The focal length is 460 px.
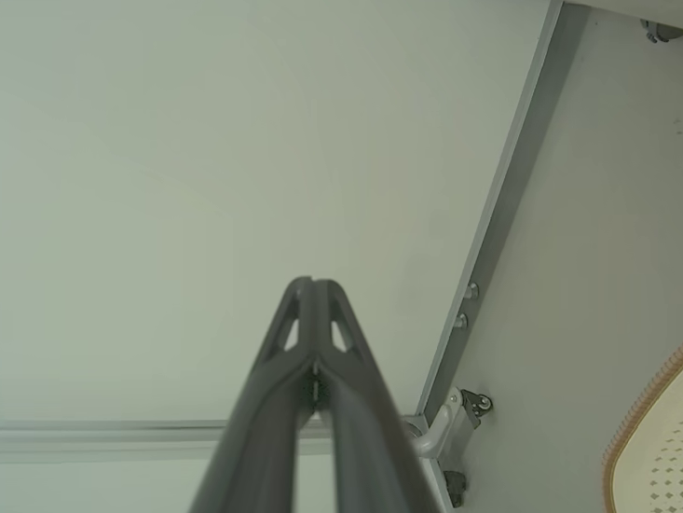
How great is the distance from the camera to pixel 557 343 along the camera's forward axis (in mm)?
782

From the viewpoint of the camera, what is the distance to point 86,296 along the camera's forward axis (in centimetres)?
83.7

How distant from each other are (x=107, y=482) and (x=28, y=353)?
313mm

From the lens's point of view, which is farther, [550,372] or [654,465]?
[550,372]

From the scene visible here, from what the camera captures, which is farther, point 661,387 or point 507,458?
point 507,458

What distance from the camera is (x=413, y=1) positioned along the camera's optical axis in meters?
0.662

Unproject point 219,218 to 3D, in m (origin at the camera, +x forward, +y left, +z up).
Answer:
(0.799, 0.218, 0.067)

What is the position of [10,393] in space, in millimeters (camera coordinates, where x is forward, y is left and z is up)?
(940, 732, -304)

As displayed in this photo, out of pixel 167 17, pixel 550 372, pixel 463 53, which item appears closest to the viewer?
pixel 167 17

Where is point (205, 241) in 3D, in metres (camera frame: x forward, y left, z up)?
(0.817, 0.249, 0.028)

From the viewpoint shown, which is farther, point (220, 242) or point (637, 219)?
point (220, 242)

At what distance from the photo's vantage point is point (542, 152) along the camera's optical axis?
0.829 meters

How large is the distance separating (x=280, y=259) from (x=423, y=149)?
12.76 inches

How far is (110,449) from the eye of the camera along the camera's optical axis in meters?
0.952

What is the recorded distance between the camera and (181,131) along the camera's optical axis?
0.707 meters

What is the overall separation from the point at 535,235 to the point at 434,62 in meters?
0.354

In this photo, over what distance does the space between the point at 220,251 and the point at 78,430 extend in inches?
22.77

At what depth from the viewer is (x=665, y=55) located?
59.0 centimetres

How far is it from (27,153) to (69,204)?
0.335 feet

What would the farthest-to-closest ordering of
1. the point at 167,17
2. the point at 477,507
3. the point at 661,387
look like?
the point at 477,507
the point at 167,17
the point at 661,387

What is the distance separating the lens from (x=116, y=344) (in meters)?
0.911

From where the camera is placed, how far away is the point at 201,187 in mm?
761

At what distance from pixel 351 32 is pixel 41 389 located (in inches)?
37.85
